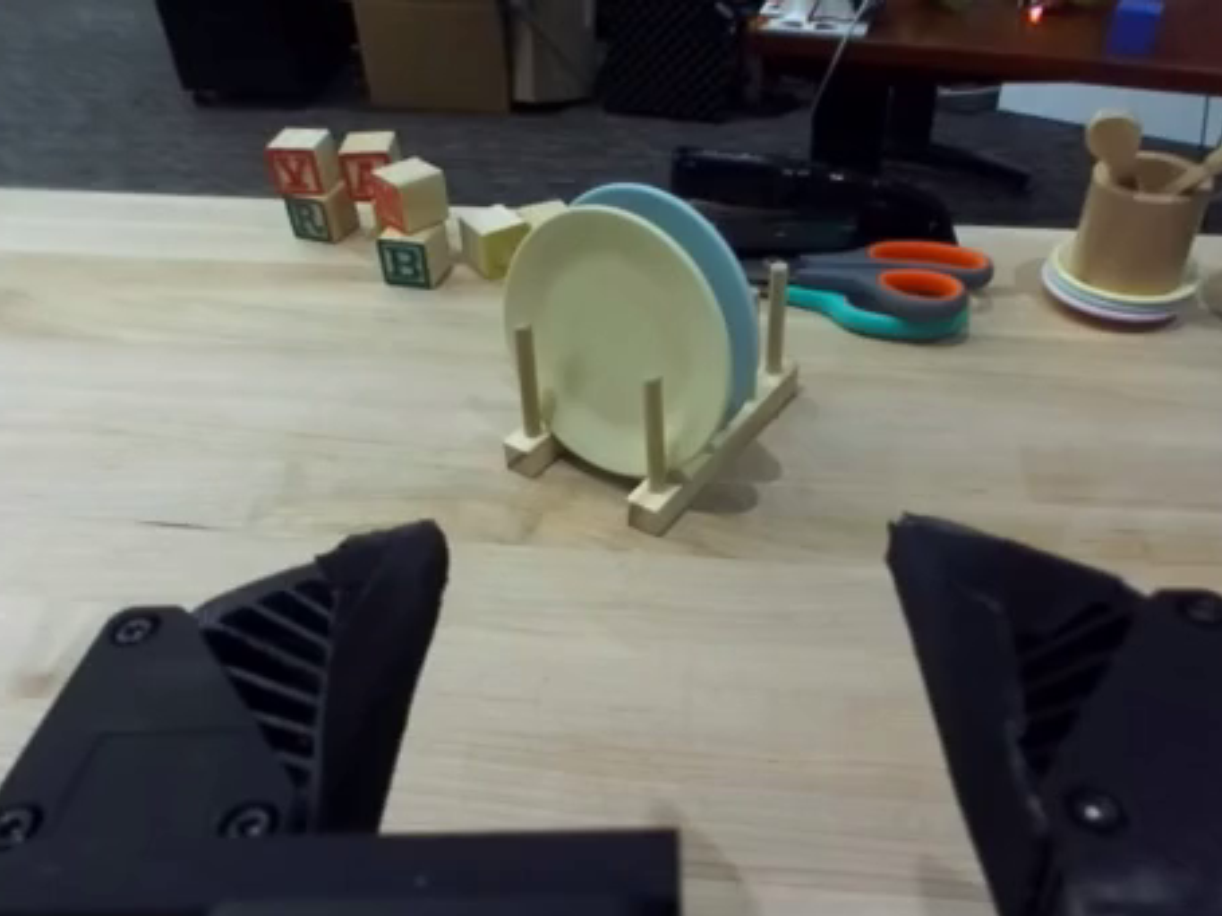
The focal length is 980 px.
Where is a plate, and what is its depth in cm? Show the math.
Location: (611, 296)
Edges: (564, 213), (678, 463)
Apparent size = sqrt((678 - 564)**2 + (463 - 213)**2) = 275 px
Actual size ~ 10.9 cm
Distance = focal length * actual size / apparent size = 980 * 10.9 / 275 = 38.8 cm
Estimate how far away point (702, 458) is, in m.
0.425
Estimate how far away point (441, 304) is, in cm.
55.7
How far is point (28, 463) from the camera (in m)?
0.448
